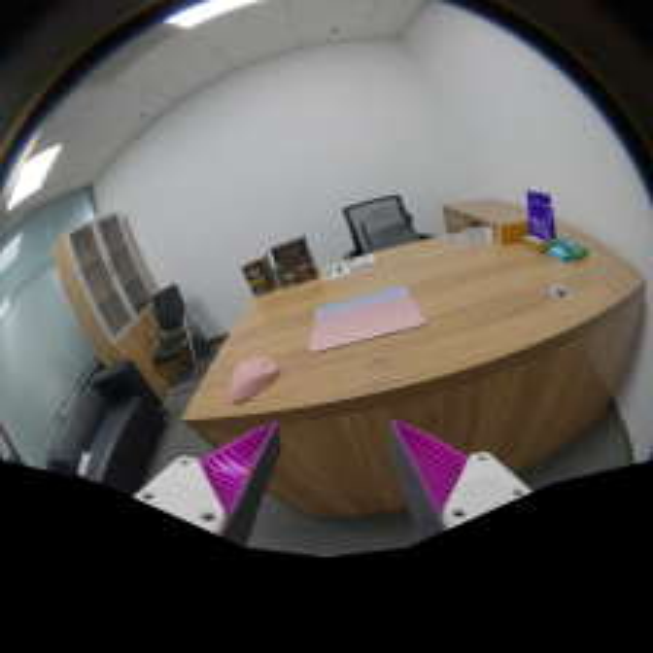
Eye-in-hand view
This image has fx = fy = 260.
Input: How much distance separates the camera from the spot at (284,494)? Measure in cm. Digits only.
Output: 70.4
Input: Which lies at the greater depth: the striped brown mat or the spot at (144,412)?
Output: Not visible.
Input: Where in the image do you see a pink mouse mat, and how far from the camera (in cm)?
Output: (368,322), 58.8 cm
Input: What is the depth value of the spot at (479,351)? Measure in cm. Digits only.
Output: 39.1
